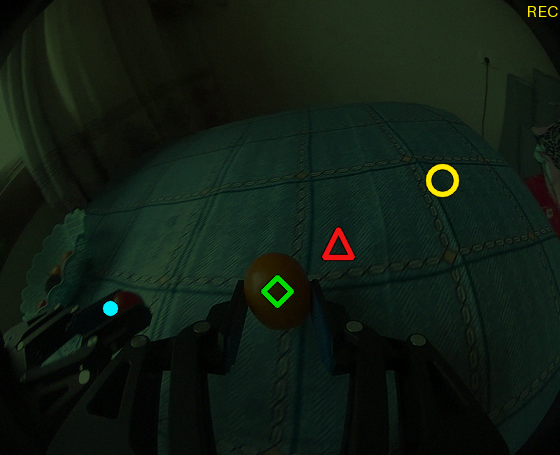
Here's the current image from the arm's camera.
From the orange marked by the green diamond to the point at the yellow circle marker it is two hundred seven millimetres.
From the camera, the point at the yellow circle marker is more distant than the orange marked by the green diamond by seventy-seven millimetres.
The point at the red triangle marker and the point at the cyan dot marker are one hundred eighty-five millimetres apart.
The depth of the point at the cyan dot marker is one hundred fifteen millimetres.
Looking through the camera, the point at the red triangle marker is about one hundred sixty-eight millimetres away.
